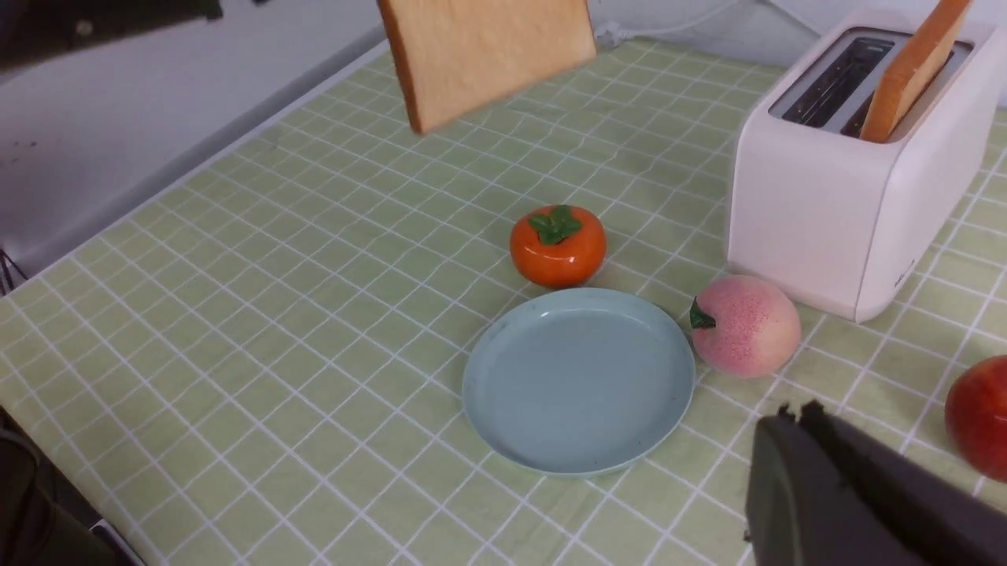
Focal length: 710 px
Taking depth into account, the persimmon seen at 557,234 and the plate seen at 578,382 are 13.6 cm apart.
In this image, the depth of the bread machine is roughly 48.9 cm.
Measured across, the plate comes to 18.7 cm.
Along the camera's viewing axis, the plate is 58.5 cm out.
